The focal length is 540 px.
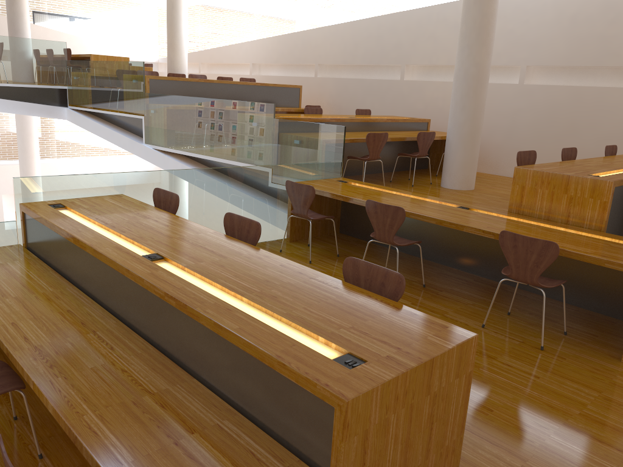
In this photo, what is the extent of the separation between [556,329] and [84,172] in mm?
13819

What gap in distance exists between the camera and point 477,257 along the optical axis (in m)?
4.72

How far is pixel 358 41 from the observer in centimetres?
1008

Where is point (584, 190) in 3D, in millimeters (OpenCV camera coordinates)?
(2052, -326, 4049)

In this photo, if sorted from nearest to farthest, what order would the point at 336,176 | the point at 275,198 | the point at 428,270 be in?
the point at 428,270
the point at 275,198
the point at 336,176

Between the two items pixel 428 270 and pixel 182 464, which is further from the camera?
pixel 428 270

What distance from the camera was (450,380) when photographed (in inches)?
80.4

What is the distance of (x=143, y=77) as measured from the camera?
319 inches

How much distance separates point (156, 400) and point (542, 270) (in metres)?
2.42

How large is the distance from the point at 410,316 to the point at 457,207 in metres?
2.57

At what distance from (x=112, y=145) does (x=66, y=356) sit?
14.1 metres

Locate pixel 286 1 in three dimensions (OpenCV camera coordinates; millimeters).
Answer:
(-526, -4951, 11508)

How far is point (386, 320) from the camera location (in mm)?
2197

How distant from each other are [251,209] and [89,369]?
119 inches

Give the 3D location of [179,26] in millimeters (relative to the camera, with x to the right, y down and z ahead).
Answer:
(-2764, -4327, 11269)

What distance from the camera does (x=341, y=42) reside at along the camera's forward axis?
1039 cm

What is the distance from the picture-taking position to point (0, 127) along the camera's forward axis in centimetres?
1338

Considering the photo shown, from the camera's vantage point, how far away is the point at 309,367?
70.6 inches

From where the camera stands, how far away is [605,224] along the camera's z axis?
398 centimetres

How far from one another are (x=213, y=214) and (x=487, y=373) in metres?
2.85

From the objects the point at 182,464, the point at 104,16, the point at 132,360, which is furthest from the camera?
the point at 104,16

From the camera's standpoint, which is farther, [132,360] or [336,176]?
[336,176]
